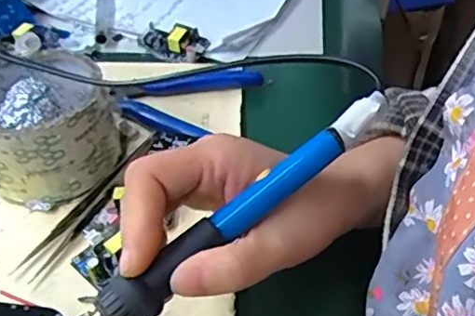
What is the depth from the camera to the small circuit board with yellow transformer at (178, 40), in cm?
44.1
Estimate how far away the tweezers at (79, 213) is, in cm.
33.3
